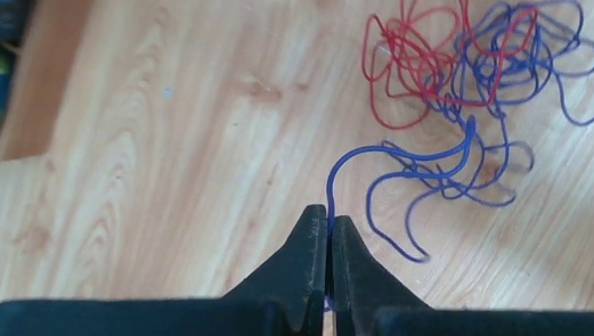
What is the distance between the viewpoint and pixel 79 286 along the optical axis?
0.457 metres

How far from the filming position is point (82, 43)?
1.345ft

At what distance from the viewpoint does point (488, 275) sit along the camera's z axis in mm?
335

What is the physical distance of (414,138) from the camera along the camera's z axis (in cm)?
33.6

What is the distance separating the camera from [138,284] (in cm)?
43.5

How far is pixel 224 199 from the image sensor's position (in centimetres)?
39.3

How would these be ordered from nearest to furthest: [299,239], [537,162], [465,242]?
[299,239] < [537,162] < [465,242]

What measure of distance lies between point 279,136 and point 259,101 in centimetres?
3.0

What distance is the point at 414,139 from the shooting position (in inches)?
13.22

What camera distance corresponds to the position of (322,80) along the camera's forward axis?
35.0cm

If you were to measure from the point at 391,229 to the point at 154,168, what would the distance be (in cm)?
19.7

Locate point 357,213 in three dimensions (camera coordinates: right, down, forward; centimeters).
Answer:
(4.5, 3.3, 35.9)

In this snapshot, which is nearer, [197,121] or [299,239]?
[299,239]

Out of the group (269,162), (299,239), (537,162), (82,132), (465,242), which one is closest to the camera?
(299,239)

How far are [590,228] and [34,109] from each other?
1.372ft

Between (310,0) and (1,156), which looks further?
(1,156)

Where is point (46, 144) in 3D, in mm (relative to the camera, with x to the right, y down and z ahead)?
(-214, -21, 435)

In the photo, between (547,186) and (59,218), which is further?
(59,218)

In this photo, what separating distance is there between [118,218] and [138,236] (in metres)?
0.024

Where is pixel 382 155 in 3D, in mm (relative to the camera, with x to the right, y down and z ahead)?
(61, -9, 345)

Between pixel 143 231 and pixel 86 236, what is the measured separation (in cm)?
6.0

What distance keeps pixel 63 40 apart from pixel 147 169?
0.388 feet

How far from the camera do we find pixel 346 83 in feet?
1.131
